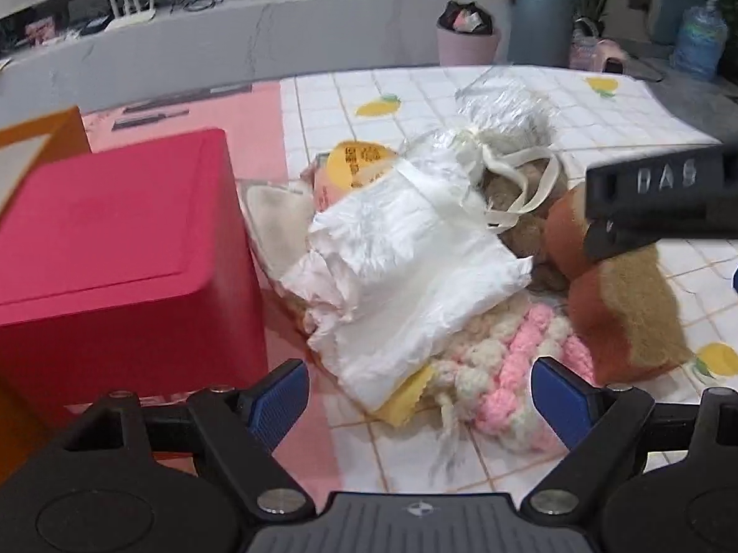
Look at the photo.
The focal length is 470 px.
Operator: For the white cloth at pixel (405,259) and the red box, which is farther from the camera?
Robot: white cloth
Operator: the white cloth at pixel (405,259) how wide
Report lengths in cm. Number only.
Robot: 8.6
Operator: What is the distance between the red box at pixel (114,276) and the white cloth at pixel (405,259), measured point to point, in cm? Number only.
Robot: 13.3
